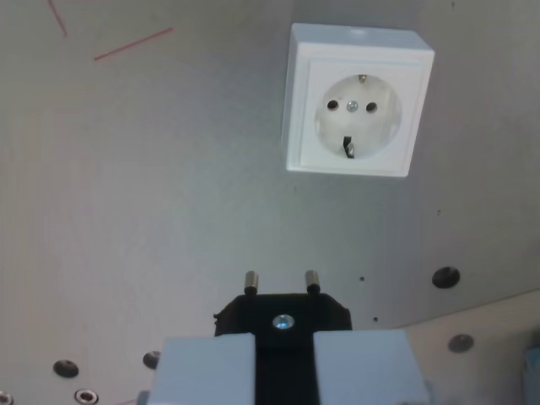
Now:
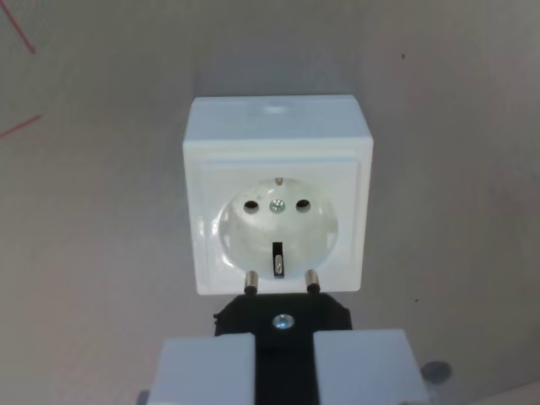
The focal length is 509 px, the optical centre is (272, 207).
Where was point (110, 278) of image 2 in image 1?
[200, 170]
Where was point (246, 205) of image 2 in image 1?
[329, 105]
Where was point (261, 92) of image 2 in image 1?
[342, 23]
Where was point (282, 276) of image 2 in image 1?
[352, 157]
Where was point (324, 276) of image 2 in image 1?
[384, 159]
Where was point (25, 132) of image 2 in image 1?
[157, 41]
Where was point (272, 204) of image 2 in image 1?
[348, 105]
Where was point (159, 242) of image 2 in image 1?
[243, 143]
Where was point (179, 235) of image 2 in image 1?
[260, 138]
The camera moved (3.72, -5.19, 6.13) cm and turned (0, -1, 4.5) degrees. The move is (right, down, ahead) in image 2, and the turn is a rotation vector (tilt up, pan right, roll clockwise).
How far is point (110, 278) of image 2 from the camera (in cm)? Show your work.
In image 1: (200, 170)
Lens distortion: small
Corrected for the turn = (200, 170) rotated by (0, 1, -4.5) degrees = (206, 175)
Disparity in y = 175 - 278 = -103 px
Pixels from centre = 175 - 207 = -32 px
Depth = (focal length * move down - pixels from centre * move ahead) / disparity = (509 * (-5.19) - (-32) * 6.13) / (-103) = (-2641.71 - (-196.16)) / (-103) = -2445.55 / (-103) = 23.7 cm
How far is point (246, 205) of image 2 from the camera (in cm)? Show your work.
In image 1: (329, 105)
Lens distortion: small
Corrected for the turn = (329, 105) rotated by (0, 1, -4.5) degrees = (330, 100)
Disparity in y = 100 - 205 = -105 px
Pixels from centre = 100 - 207 = -107 px
Depth = (focal length * move down - pixels from centre * move ahead) / disparity = (509 * (-5.19) - (-107) * 6.13) / (-105) = (-2641.71 - (-655.91)) / (-105) = -1985.8 / (-105) = 18.9 cm
